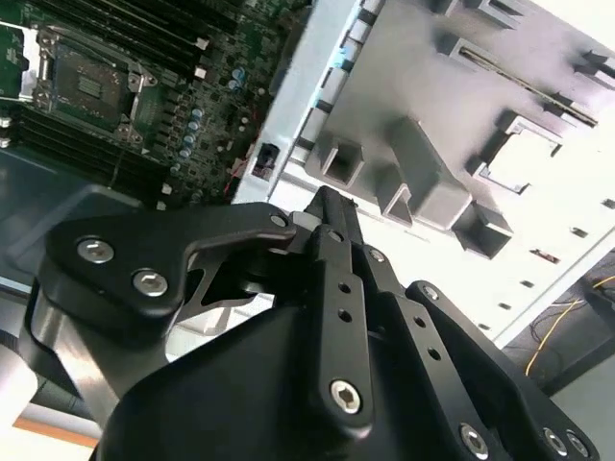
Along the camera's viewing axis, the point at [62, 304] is 2.6in out.
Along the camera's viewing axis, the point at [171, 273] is 2.9in out.
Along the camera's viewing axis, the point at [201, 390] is 2.4in out.
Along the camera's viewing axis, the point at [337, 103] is 13.3in out.
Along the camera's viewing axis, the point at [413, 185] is 10.1in out.
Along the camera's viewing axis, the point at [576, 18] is 11.7in out.
